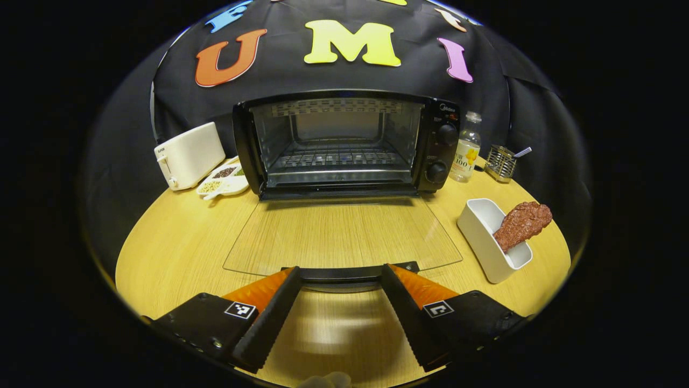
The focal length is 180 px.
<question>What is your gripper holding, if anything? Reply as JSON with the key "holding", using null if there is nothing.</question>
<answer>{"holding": null}</answer>
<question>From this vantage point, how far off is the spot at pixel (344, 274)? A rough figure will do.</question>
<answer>Around 152mm.</answer>
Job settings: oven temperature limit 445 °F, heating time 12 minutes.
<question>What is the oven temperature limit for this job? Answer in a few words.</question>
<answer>445 °F</answer>
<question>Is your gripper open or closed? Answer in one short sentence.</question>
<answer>My gripper is open.</answer>
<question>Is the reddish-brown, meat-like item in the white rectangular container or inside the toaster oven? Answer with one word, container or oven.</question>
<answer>Container</answer>
